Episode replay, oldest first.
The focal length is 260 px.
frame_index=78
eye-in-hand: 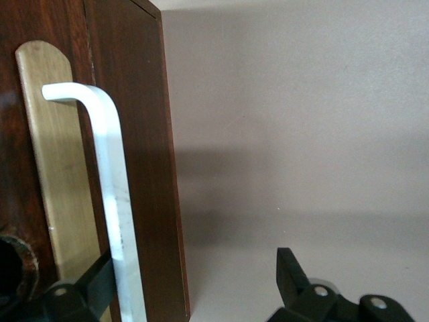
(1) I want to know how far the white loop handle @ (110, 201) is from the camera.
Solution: 4.8 inches
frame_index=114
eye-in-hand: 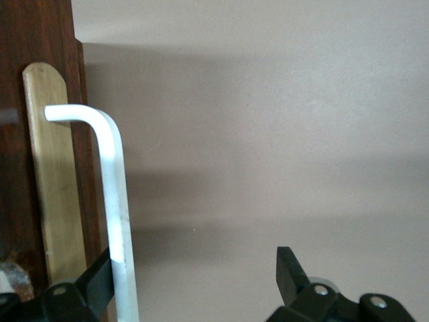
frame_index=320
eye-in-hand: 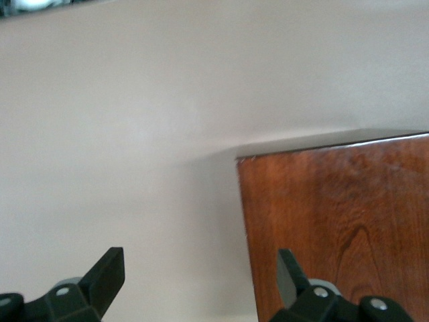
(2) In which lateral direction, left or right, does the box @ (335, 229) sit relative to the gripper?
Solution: right
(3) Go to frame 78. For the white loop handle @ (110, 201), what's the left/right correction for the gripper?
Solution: 1.5 inches to the left
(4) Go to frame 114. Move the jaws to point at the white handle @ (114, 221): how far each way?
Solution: 1.5 inches to the left and 1.5 inches up
